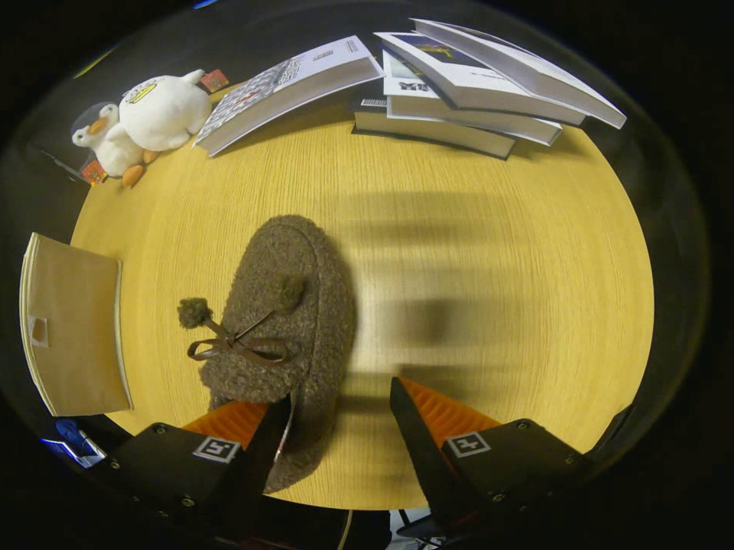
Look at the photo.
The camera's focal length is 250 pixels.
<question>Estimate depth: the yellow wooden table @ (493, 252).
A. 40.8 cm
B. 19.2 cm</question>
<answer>B</answer>
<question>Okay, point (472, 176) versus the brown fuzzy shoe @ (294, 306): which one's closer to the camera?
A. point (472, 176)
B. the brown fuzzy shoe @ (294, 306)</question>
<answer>B</answer>
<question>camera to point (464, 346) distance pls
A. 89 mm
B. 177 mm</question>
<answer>B</answer>
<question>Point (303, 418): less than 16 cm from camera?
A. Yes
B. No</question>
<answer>A</answer>
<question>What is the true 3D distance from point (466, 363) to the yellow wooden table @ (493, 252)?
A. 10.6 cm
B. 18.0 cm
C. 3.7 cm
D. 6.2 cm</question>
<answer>A</answer>
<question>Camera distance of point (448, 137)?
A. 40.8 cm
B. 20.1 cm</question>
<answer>B</answer>
